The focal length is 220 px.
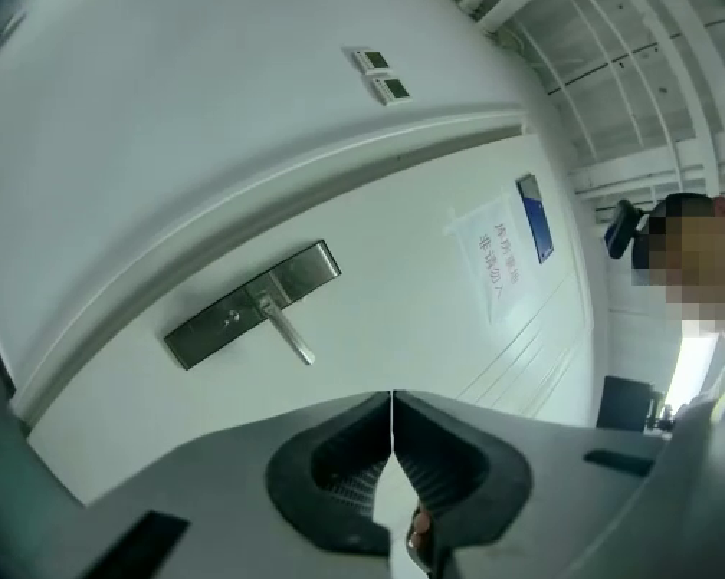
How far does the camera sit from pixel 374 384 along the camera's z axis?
488 millimetres

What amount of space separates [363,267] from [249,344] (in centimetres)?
28.2

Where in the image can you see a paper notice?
(494, 259)

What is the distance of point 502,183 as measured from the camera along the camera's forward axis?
0.59m

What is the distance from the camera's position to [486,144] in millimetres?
562

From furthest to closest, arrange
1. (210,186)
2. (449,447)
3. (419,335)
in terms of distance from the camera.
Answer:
1. (419,335)
2. (210,186)
3. (449,447)

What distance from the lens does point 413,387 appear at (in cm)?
51.9

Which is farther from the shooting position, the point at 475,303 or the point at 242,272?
the point at 475,303

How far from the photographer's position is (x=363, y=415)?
8.2 centimetres

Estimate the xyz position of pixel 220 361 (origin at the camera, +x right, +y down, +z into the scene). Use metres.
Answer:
(-0.286, 0.145, 0.394)

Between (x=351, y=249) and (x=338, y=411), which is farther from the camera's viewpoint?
(x=351, y=249)

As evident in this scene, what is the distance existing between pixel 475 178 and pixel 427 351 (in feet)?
1.71

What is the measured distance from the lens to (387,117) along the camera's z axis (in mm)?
472

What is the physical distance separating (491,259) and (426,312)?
0.908 feet

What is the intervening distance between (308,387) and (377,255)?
0.33 meters

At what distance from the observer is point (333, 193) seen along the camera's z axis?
446 millimetres

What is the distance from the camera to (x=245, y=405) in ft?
1.34

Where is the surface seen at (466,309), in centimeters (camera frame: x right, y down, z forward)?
(28.7, 5.8, 55.7)

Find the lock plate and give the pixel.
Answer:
(253, 300)
